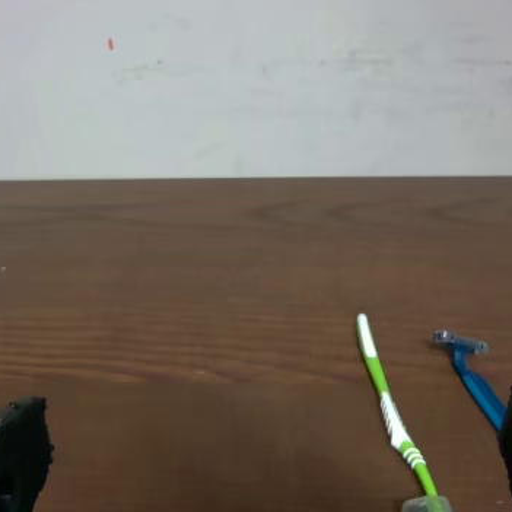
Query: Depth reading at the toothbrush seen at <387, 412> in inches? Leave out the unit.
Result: 11.3
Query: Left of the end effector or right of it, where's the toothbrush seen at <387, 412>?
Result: right
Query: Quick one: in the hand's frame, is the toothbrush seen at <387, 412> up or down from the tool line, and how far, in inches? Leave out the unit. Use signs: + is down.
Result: 5.6
